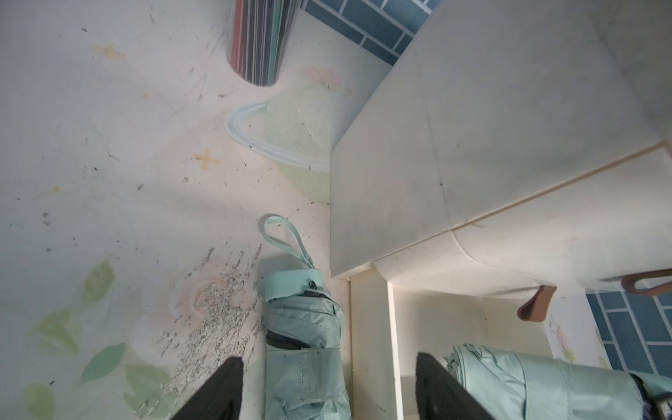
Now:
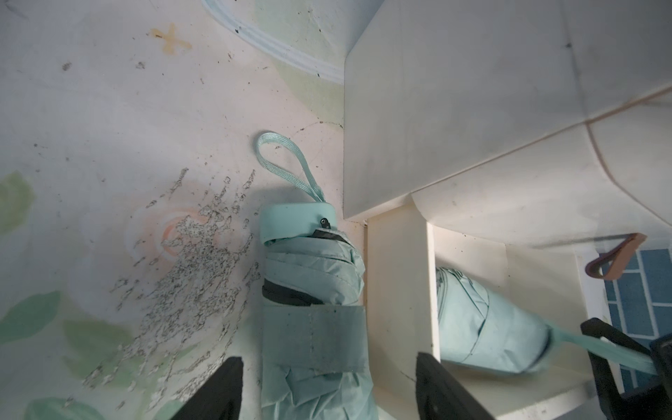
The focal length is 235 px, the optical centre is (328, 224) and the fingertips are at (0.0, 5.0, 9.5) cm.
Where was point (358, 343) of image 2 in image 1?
[335, 377]
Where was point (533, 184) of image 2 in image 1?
[439, 261]
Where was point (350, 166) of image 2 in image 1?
[335, 235]
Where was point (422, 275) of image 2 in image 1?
[386, 323]
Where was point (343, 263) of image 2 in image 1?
[326, 315]
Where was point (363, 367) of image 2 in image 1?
[338, 395]
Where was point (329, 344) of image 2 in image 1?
[314, 378]
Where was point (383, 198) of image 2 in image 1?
[356, 263]
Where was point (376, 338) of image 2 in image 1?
[358, 377]
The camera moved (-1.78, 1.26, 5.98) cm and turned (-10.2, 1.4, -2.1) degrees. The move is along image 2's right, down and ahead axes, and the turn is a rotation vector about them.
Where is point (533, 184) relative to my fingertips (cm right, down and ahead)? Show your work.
Same point in image 1: (439, 261)
Lens distortion: small
With the camera's turn undone = (439, 261) rotated by (10.2, -1.4, 2.1) degrees = (430, 223)
Parallax in x = 430 - 533 = -103 px
Pixels from centre = 430 - 328 = 102 px
Depth = (focal length * move right - pixels from centre * move ahead) / parallax = (235 * (-1.78) - 102 * 5.98) / (-103) = (-418.3 - 609.96) / (-103) = -1028.26 / (-103) = 10.0 cm
Right of the camera = (x - centre x) * depth / focal length = (533 - 328) * 10.0 / 235 = 8.7 cm
Down from the camera = (y - centre y) * depth / focal length = (184 - 224) * 10.0 / 235 = -1.7 cm
From the fingertips = (right, down, depth) - fingertips = (8.7, -1.7, 10.0) - (0.0, 5.0, 9.5) = (8.7, -6.7, 0.5) cm
Would closing now pinch that exact spot? no
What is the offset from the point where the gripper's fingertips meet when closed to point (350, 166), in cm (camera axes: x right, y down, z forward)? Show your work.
Same point in image 1: (335, 235)
Lens distortion: small, but non-square pixels can throw off triangulation
Depth by eye ≈ 21.0 cm
Right of the camera ≈ 2.0 cm
Down from the camera ≈ -4.9 cm
From the fingertips = (right, down, depth) - fingertips = (2.0, -4.9, 21.0) - (0.0, 5.0, 9.5) = (2.0, -9.9, 11.5) cm
Would closing now pinch that exact spot? no
